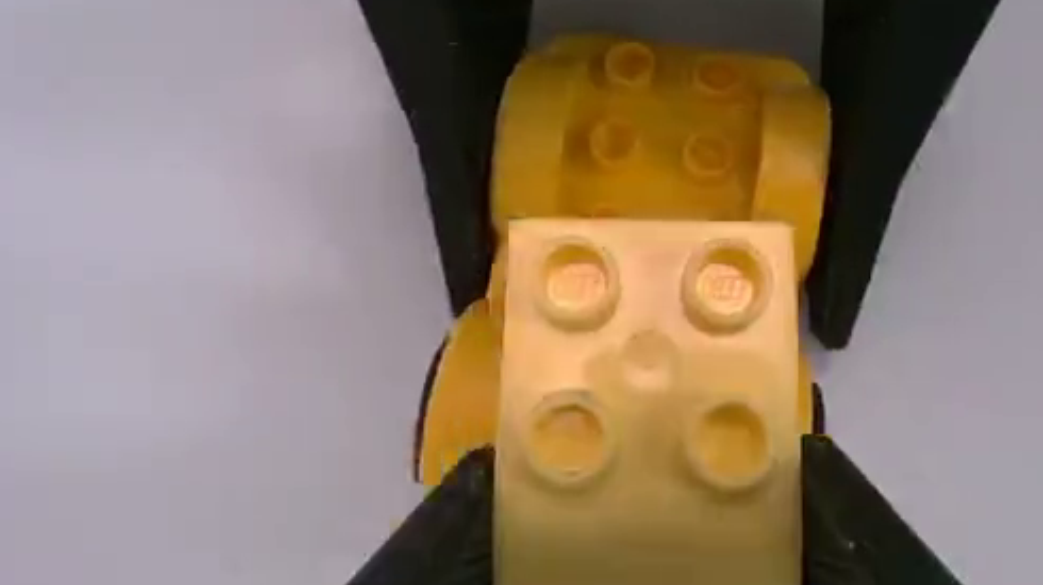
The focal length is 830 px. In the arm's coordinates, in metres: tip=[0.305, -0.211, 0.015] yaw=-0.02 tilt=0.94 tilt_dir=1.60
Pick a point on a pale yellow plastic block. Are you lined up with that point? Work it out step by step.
Pale yellow plastic block: pixel (650, 428)
Going straight down, the gripper lands at: (650, 488)
Error right in the image ≈ 0.001 m
Error up in the image ≈ 0.005 m
Image right, in the arm's axes = (cos(yaw), sin(yaw)) = (cos(-0.02), sin(-0.02)) = (1.000, -0.020)
Image up, in the arm's axes = (-sin(yaw), cos(yaw)) = (0.020, 1.000)
Move = error right * image right + error up * image up = 0.001 * (1.000, -0.020) + 0.005 * (0.020, 1.000) = (0.001, 0.005) m
New position = tip + move = (0.305, -0.211) + (0.001, 0.005) = (0.306, -0.206) m
Distance to move = sqrt(0.001^2 + 0.005^2) = 0.005 m
Lined up (within 0.02 m)? 0.005 < 0.02, so yes
